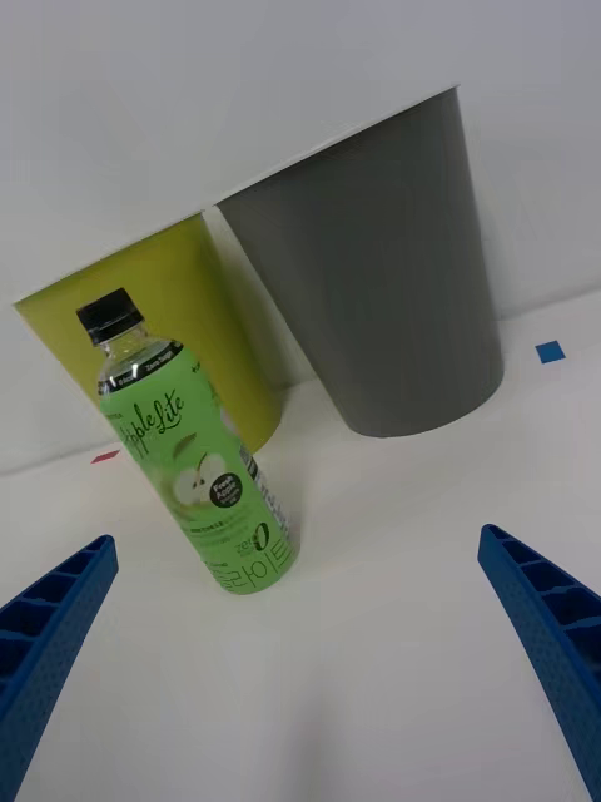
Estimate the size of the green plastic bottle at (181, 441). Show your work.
True span ≈ 20.5 cm
Endpoints: (101, 298), (263, 588)
Span in the image = √((263 - 101)² + (588 - 298)²) = 332 px
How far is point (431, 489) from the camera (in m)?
0.344
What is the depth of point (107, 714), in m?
0.289
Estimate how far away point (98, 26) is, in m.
0.454
